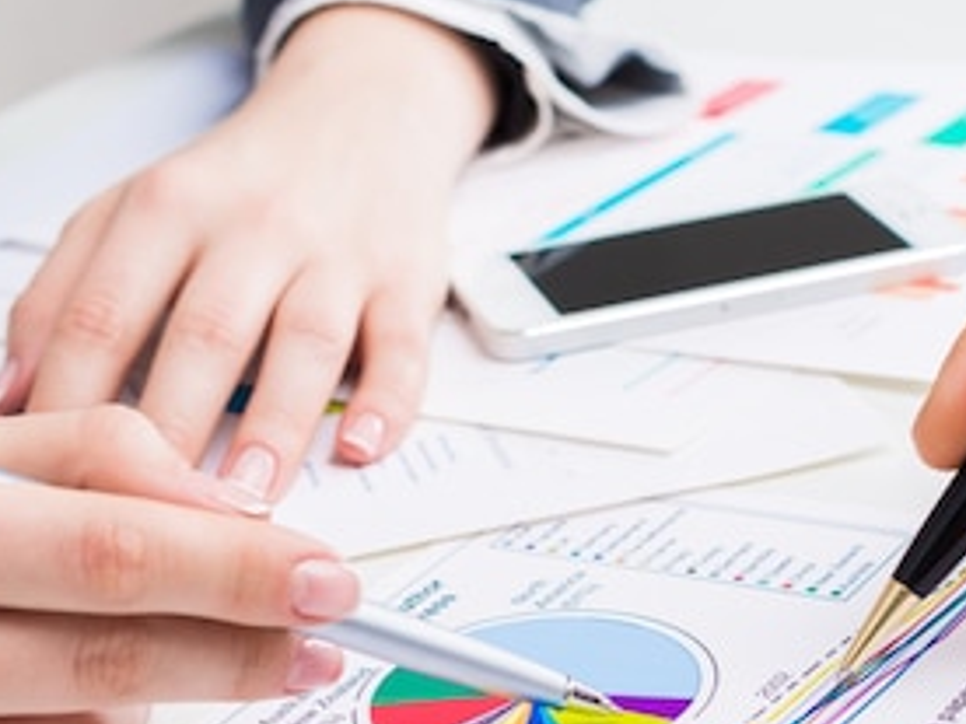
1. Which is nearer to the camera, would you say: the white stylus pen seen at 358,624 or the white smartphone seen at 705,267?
Between the white stylus pen seen at 358,624 and the white smartphone seen at 705,267, the one that comes first in depth is the white stylus pen.
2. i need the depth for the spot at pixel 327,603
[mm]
From the viewpoint of this photo, the spot at pixel 327,603 is 546 millimetres away.
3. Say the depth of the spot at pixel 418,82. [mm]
The spot at pixel 418,82 appears at a camera distance of 796 millimetres.
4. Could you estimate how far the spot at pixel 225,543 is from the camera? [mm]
From the viewpoint of this photo, the spot at pixel 225,543 is 544 millimetres away.
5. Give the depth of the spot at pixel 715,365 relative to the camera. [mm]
The range from the camera to the spot at pixel 715,365 is 708 millimetres.
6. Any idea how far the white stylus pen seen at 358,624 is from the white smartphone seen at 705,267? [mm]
The 3D distance between the white stylus pen seen at 358,624 and the white smartphone seen at 705,267 comes to 210 millimetres.
